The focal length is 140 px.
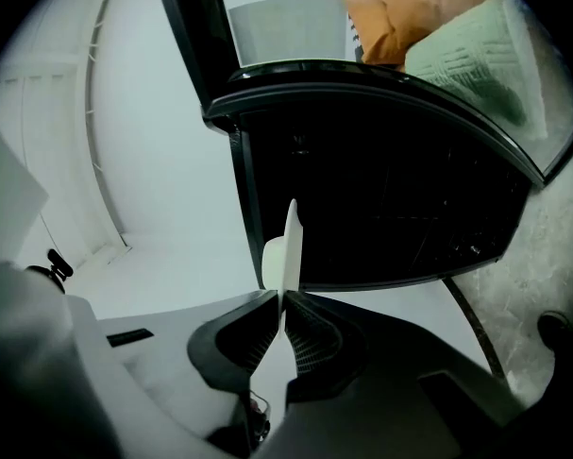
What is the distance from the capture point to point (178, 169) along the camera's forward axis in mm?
730

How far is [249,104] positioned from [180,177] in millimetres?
933

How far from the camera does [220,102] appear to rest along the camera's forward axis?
108mm

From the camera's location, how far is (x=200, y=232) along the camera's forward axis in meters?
0.958

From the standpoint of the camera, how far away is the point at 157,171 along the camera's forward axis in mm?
730

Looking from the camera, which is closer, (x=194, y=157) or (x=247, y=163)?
(x=247, y=163)

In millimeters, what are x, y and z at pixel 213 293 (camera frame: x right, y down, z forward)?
(-406, 362, 713)

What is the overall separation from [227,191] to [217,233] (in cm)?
33.6

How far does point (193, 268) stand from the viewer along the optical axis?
85.4cm

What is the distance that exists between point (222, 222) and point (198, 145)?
502 millimetres

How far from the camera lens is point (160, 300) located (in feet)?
2.052

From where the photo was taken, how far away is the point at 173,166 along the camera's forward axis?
72.0 cm

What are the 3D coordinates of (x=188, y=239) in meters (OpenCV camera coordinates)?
(-0.782, 0.084, 1.000)

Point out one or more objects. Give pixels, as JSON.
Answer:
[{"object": "plate", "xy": [287, 246]}]

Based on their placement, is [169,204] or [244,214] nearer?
[244,214]

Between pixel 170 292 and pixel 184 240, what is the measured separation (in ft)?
1.495

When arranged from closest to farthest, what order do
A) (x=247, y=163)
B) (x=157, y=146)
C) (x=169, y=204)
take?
(x=247, y=163) → (x=157, y=146) → (x=169, y=204)

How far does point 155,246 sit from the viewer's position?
1040 millimetres
